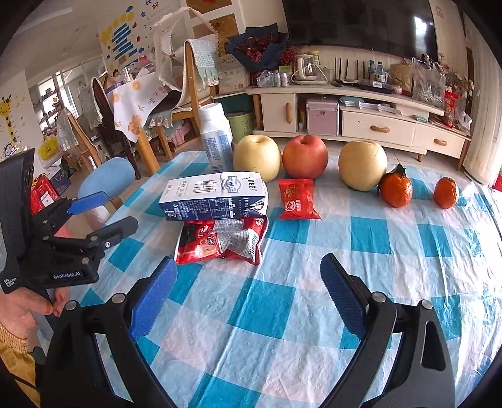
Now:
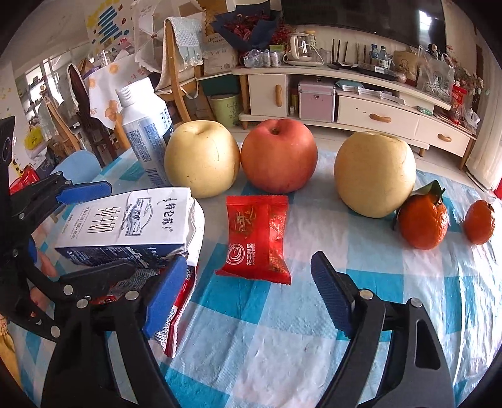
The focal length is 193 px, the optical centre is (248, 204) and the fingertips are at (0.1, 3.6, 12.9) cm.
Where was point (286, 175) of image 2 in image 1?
[311, 168]
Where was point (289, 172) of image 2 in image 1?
[312, 166]
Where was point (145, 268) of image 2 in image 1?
[229, 218]
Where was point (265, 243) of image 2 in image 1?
[305, 200]
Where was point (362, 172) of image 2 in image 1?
[354, 164]
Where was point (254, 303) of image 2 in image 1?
[302, 233]
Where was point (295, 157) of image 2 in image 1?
[316, 157]
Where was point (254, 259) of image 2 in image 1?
[300, 207]
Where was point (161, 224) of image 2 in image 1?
[249, 188]
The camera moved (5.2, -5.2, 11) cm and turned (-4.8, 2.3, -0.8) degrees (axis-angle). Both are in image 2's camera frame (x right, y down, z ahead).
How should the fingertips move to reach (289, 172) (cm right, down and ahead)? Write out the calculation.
Same point in image 1: (312, 166)
Lens distortion: too large to triangulate
Depth by eye ≈ 16.4 cm
Right of the camera = (x - centre x) * depth / focal length = (289 - 248) * 16.4 / 193 = 3.5 cm
Down from the camera = (y - centre y) * depth / focal length = (172 - 204) * 16.4 / 193 = -2.7 cm
From the fingertips = (right, down, depth) - fingertips = (3.5, -2.7, 16.4) - (0.1, 3.6, 12.9) = (3.4, -6.3, 3.5) cm
Between the fingers? no
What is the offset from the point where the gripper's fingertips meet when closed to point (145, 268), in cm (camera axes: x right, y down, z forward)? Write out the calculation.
Same point in image 1: (229, 218)
Lens distortion: too large to triangulate
Depth by eye ≈ 12.6 cm
Right of the camera ≈ -7.8 cm
Down from the camera ≈ 4.9 cm
From the fingertips = (right, down, depth) - fingertips = (-7.8, 4.9, 12.6) - (0.1, 3.6, 12.9) = (-7.9, 1.3, -0.3) cm
Between the fingers? no
